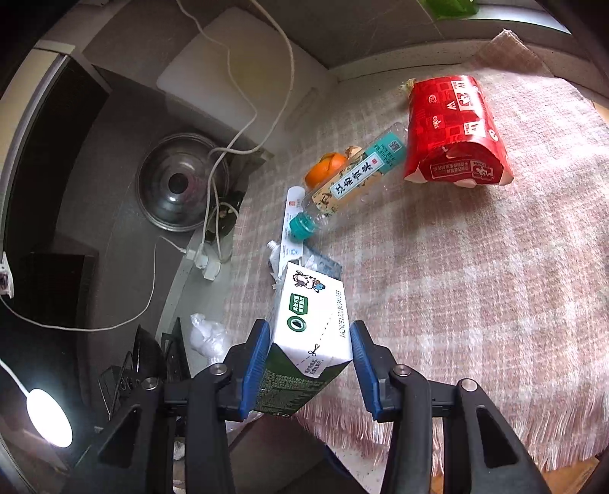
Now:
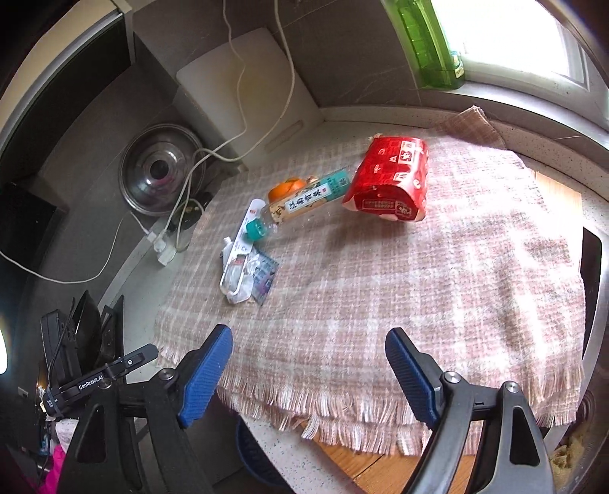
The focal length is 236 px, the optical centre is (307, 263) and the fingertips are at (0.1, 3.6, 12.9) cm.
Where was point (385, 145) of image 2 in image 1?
[433, 90]
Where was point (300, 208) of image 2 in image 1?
[351, 190]
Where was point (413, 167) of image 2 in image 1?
[479, 113]
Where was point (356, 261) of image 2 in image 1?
[440, 249]
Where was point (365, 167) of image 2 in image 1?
[420, 122]
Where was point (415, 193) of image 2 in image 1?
[496, 148]
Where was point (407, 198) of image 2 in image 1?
[487, 156]
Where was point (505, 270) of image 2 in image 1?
[608, 242]
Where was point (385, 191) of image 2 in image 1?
[457, 150]
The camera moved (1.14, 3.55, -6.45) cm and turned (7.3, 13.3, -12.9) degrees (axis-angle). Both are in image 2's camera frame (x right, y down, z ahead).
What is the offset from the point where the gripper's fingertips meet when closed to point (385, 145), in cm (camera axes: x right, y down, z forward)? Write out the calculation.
Same point in image 1: (433, 90)
Lens distortion: too large to triangulate
Depth ~ 27.0 cm
Right of the camera ~ 10.2 cm
Down from the camera ~ -15.6 cm
Offset = (right, down, depth) - fingertips = (10.2, -15.6, 27.0) - (0.1, 3.6, 12.9) = (10.1, -19.2, 14.1) cm
Is that point where the fingertips would close? no
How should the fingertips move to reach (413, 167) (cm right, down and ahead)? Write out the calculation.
Same point in image 1: (479, 113)
Lens distortion: too large to triangulate
Depth ~ 23.5 cm
Right of the camera ~ 12.2 cm
Down from the camera ~ -11.1 cm
Offset = (right, down, depth) - fingertips = (12.2, -11.1, 23.5) - (0.1, 3.6, 12.9) = (12.1, -14.7, 10.6) cm
Is that point where the fingertips would close? no
